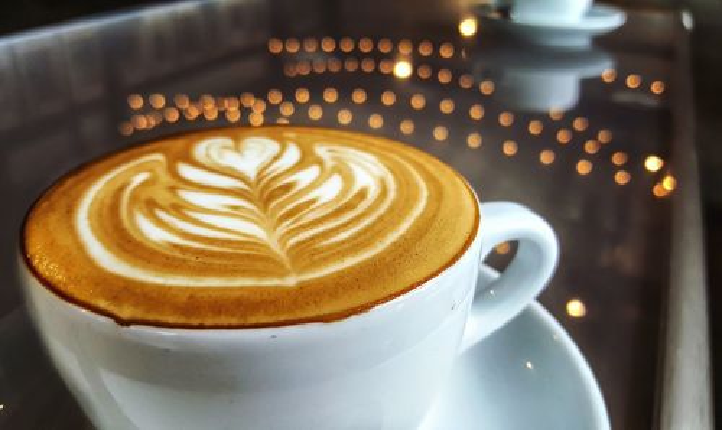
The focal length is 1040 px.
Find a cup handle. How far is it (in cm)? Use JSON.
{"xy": [517, 270], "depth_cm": 22.3}
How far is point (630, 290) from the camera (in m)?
0.253
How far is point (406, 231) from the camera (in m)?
0.195
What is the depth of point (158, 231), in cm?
19.4
